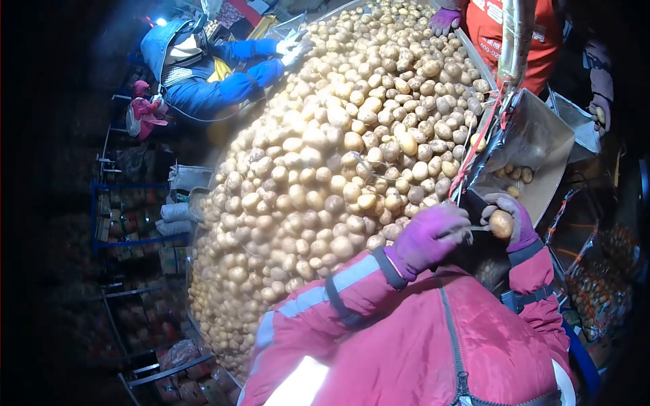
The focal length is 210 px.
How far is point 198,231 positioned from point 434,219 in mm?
1165

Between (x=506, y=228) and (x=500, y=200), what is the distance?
56 millimetres

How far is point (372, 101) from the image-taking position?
0.514 meters

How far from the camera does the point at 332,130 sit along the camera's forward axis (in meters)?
0.483

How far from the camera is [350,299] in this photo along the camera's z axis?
0.961 ft

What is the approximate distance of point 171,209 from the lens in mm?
2309

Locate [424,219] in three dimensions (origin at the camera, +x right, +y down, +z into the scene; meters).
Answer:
(0.135, 0.018, 0.301)

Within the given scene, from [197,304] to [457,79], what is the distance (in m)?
1.394

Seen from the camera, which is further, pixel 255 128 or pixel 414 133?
pixel 255 128

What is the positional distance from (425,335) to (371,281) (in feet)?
0.380

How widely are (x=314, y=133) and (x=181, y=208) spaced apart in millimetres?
2945

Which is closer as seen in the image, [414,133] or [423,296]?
[423,296]

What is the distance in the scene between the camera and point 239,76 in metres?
0.554

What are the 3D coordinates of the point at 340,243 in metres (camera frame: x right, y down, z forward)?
(0.009, 0.093, 0.537)

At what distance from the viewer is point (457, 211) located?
0.303m

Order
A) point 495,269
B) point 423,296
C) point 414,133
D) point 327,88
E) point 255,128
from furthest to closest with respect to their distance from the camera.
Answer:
point 495,269
point 255,128
point 327,88
point 414,133
point 423,296

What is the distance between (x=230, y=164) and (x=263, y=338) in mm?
533

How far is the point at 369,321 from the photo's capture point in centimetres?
30.3

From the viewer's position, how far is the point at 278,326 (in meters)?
0.278

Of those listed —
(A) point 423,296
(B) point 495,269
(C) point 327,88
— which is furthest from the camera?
(B) point 495,269

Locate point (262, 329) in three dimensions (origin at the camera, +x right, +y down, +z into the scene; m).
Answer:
(-0.118, 0.193, 0.275)

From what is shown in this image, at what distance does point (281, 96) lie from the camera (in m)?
0.651
